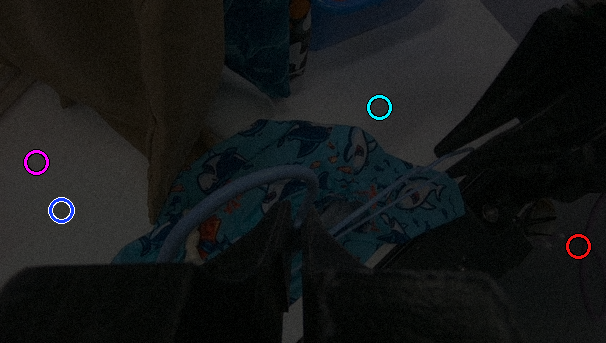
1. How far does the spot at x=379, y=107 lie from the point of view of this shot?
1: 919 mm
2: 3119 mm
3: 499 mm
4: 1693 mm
3: 499 mm
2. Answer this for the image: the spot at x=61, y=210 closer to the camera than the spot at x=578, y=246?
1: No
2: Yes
2: Yes
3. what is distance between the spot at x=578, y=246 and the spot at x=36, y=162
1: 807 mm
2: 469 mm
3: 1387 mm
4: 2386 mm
1: 807 mm
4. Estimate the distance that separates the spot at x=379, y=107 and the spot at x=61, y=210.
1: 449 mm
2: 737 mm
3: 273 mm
1: 449 mm
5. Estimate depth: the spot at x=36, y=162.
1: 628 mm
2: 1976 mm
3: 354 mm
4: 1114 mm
3: 354 mm
